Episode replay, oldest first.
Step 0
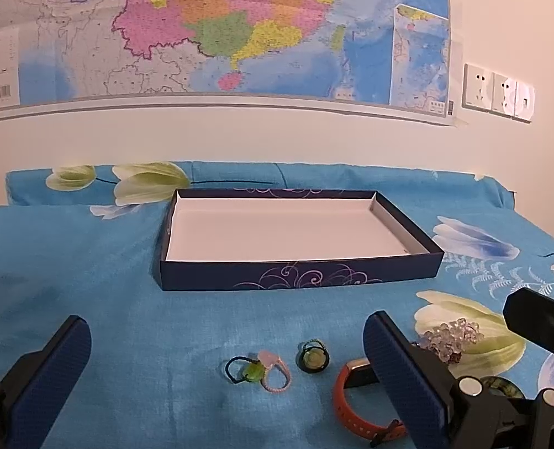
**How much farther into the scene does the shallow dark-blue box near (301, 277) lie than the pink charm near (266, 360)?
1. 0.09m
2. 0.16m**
1

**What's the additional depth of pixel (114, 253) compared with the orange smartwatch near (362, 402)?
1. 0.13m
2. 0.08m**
1

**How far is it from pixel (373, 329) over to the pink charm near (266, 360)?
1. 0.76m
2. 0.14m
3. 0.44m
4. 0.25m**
2

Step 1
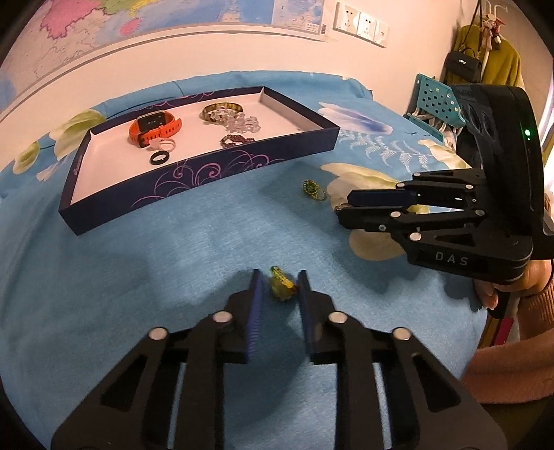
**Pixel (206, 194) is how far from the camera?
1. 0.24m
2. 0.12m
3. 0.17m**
3

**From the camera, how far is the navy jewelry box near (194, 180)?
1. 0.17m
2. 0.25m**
1

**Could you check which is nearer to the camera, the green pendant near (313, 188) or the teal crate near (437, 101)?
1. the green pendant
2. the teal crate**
1

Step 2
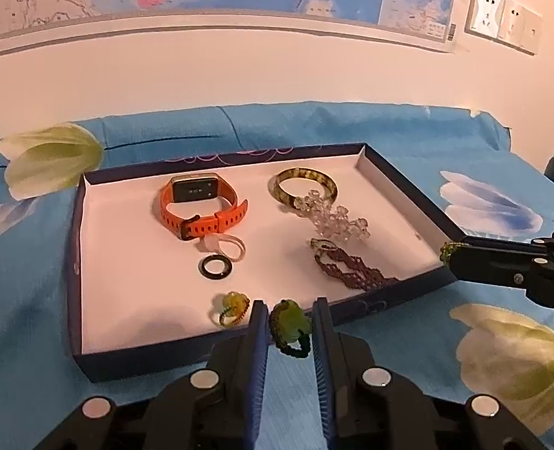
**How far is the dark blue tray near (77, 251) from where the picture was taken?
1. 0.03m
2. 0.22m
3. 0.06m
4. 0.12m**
2

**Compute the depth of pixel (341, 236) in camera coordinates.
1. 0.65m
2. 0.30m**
2

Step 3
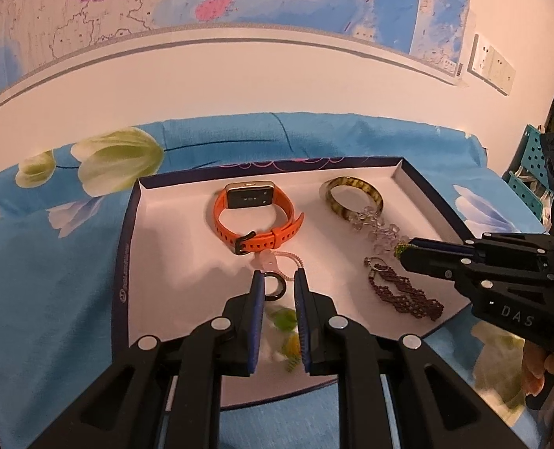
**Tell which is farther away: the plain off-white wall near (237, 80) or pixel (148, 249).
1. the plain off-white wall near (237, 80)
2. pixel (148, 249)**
1

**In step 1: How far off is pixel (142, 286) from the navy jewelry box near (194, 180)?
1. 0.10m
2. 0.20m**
1

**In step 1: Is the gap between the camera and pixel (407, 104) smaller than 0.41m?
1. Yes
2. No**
2

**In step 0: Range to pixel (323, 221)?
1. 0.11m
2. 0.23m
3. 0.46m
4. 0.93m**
3

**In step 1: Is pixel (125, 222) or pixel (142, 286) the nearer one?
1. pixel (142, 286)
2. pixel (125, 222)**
1

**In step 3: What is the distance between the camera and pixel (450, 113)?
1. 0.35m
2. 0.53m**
1

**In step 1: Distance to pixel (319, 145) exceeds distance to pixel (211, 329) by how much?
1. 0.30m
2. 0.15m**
2

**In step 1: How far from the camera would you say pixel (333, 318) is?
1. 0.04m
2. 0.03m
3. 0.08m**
3

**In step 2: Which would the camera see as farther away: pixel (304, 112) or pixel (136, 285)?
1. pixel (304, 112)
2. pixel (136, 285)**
1

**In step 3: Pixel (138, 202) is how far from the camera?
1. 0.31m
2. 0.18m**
2

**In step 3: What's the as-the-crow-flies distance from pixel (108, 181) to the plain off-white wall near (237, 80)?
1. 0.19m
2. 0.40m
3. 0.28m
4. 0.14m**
1

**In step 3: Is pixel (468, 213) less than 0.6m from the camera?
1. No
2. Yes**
2

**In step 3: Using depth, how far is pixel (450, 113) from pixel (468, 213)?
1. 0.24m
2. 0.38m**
1

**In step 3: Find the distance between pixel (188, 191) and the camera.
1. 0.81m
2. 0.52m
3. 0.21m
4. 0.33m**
3

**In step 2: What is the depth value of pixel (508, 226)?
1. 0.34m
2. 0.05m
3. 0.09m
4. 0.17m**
1

